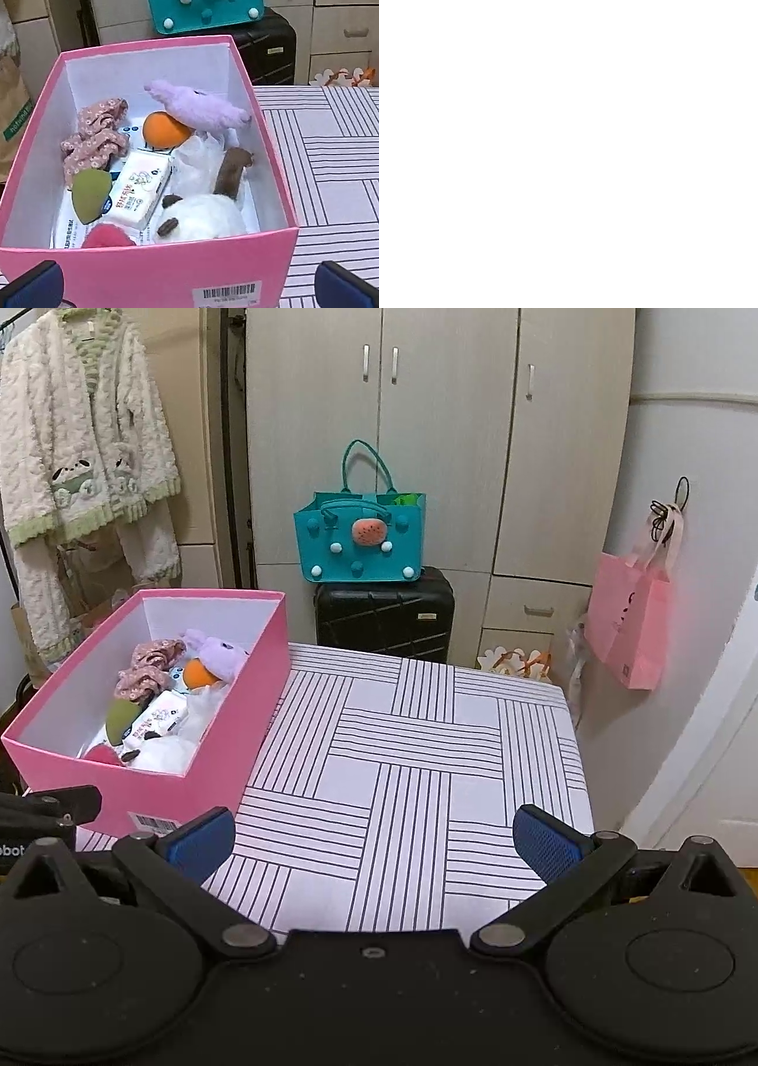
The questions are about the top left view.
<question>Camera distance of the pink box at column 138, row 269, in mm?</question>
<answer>234 mm</answer>
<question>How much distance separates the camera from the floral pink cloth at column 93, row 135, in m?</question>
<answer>0.391 m</answer>
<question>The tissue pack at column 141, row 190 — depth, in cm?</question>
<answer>36.4 cm</answer>
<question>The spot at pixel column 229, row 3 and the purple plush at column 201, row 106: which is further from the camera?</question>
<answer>The spot at pixel column 229, row 3</answer>
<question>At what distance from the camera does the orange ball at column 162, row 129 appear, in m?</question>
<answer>0.401 m</answer>
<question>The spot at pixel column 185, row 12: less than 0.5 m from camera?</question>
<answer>No</answer>
